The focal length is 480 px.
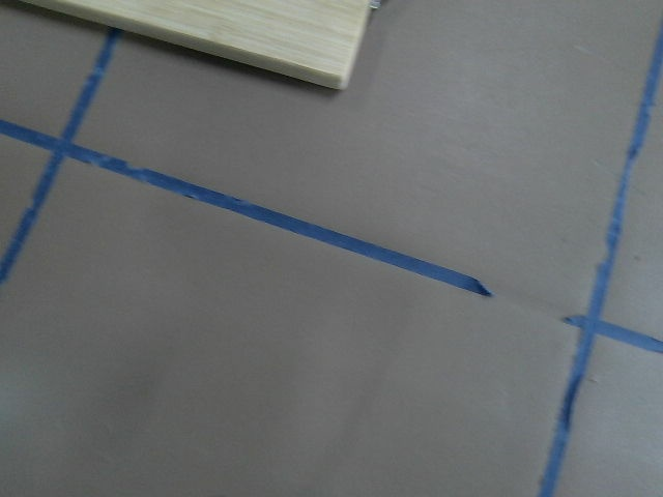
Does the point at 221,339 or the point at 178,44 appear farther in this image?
the point at 178,44

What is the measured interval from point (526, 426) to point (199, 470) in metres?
0.221

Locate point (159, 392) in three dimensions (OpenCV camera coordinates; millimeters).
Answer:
(-115, 97, 317)

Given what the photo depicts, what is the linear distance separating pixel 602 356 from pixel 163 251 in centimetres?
31.6

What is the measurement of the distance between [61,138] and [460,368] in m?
0.323

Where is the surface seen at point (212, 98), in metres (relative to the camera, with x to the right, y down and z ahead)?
(-0.088, -0.108, 0.350)

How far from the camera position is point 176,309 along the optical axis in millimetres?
326

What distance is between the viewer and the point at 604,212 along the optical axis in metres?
0.353

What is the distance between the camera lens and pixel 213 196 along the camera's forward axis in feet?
1.112

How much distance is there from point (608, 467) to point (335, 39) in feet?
1.162

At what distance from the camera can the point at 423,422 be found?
323mm

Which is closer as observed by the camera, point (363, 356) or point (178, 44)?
point (363, 356)

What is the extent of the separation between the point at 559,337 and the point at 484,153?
14.2cm

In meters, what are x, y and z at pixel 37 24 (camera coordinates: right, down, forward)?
(-0.218, -0.165, 0.352)

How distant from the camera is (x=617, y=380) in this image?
0.334 metres

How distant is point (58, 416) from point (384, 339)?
0.221 metres

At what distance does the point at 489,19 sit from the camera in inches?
14.69

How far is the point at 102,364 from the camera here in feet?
1.042

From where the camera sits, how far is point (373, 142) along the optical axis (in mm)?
352

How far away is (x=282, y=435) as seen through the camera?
1.041 ft

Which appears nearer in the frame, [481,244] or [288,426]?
[288,426]
